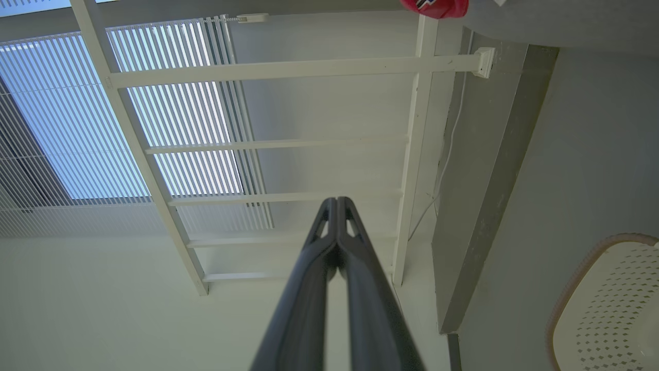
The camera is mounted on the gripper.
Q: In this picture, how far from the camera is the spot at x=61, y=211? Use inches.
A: Its depth is about 44.4 inches.
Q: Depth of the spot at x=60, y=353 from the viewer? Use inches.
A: The camera is 39.3 inches from the spot at x=60, y=353.
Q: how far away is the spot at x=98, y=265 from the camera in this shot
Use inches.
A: It's roughly 45.2 inches from the lens.
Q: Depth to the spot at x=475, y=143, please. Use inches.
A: 26.1 inches or so.
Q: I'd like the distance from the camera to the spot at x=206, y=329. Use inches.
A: Somewhere near 40.6 inches.
